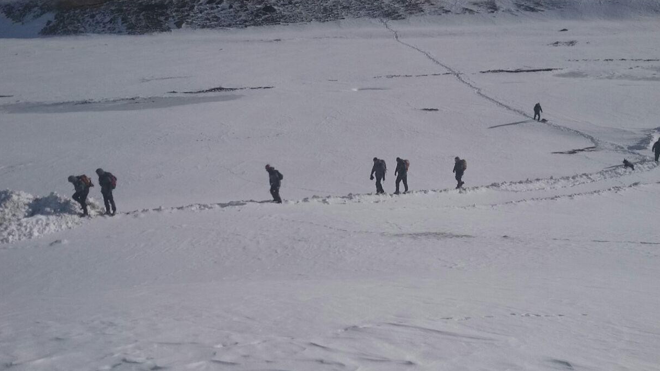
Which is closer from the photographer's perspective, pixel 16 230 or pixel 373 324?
pixel 373 324

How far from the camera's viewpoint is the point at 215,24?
177 feet

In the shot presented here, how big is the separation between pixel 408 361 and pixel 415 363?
0.21ft

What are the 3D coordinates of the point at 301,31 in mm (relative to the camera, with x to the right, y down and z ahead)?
(-2578, -13844, 51668)

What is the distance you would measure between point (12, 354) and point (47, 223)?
7.61 meters

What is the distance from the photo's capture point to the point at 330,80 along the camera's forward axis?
33.8 metres

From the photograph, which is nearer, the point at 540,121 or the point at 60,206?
the point at 60,206

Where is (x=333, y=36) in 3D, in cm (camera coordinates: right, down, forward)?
(31, -1261, 4879)

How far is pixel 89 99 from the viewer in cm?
3083

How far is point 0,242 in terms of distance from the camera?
11.5 m

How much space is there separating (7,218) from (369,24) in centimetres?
4414

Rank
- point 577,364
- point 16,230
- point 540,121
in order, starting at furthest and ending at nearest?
1. point 540,121
2. point 16,230
3. point 577,364

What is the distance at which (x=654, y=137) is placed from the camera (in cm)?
2299

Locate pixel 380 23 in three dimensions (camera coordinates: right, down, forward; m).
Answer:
(4.59, -14.88, 52.71)

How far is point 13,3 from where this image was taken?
6250 centimetres

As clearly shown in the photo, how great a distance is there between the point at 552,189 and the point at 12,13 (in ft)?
203

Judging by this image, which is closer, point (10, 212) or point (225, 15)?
point (10, 212)

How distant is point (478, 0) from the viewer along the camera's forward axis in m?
56.9

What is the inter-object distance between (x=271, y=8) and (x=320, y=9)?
4860 mm

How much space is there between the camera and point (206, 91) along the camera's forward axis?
3207 centimetres

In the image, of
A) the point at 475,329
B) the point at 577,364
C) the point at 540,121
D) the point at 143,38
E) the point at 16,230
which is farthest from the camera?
the point at 143,38

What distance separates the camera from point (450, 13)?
178 ft

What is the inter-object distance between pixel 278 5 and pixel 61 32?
20851mm
